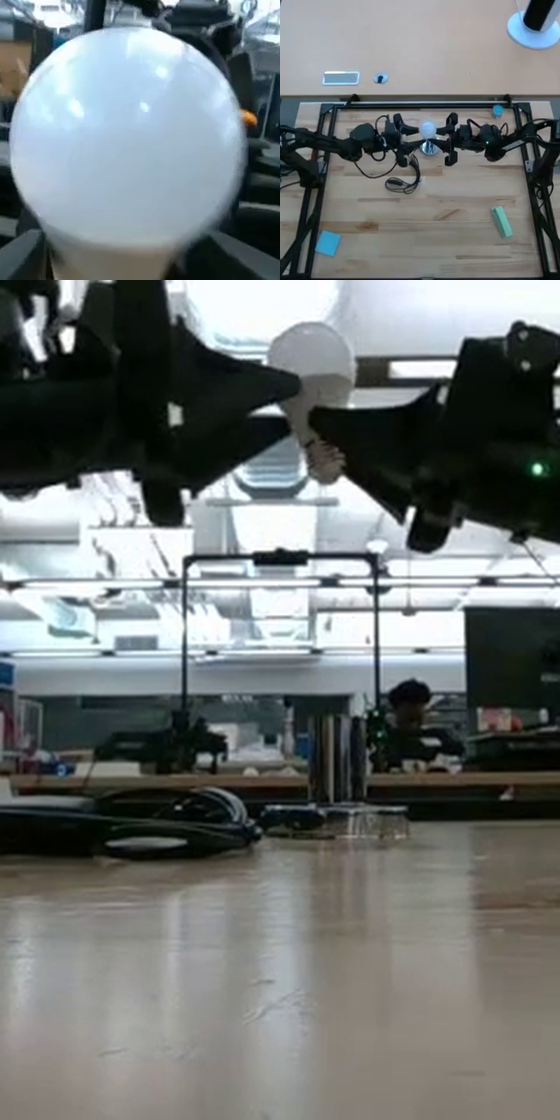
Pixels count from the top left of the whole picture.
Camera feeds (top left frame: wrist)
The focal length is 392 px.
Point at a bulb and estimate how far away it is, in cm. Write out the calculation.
Location: (120, 150)
Endpoints: (36, 217), (246, 153)
Apparent span = sqrt((246 - 36)^2 + (217 - 153)^2) = 220 px
Actual span ≈ 4.8 cm
Depth = focal length * actual span / apparent span = 392 * 4.8 / 220 = 8.6 cm
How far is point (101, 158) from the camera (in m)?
0.081
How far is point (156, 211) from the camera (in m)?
0.082
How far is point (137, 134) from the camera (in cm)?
8.0
